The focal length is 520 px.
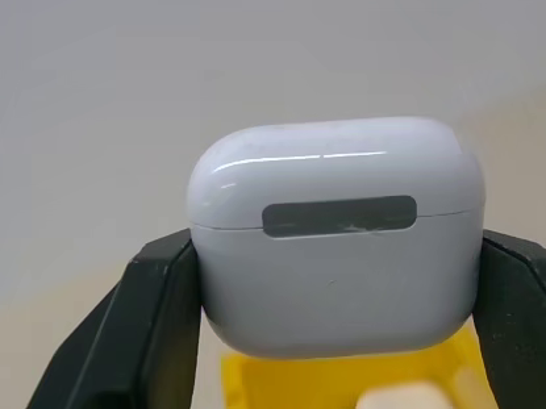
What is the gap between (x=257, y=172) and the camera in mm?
83

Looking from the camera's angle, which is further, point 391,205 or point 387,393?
point 387,393

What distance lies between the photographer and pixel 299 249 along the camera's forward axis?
0.278 ft

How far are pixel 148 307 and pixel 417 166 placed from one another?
0.05 metres

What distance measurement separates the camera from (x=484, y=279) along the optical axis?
88 mm

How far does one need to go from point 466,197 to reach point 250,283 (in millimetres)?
38

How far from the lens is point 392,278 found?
8.5 cm

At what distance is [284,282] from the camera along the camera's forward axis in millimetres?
86

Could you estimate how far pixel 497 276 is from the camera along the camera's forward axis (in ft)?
0.27

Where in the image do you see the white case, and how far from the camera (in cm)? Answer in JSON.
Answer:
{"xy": [337, 243], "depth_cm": 8.4}

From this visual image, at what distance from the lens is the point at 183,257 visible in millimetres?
84

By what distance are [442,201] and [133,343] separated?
0.167 ft

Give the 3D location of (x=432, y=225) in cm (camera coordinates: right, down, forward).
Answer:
(2.6, 0.3, 8.3)

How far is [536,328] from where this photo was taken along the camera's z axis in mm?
69

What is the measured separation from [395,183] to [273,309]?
1.16 inches

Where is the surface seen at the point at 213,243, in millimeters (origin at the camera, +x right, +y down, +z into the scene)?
(-10, 7, 86)
